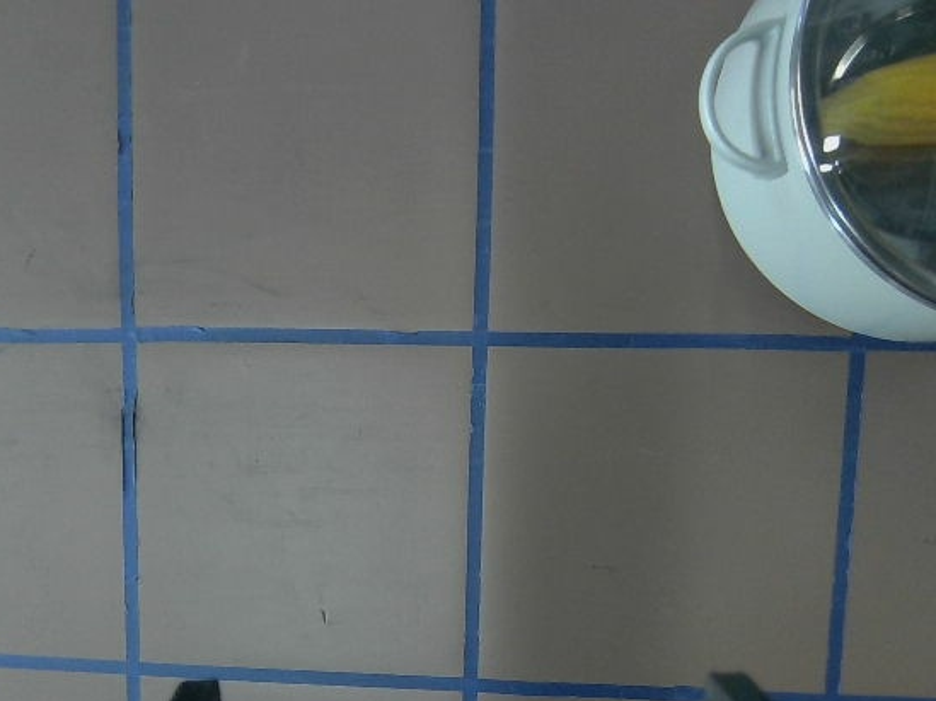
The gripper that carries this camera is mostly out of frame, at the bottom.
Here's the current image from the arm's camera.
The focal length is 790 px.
Q1. Sideways and up-down adjustment to point the claw at the corn near (x=889, y=106) in m? Count left and down as positive.
A1. (-0.243, -0.189)

Q2. How far must the end effector move forward until its tips are level with the corn near (x=889, y=106) in m?
A2. 0.265

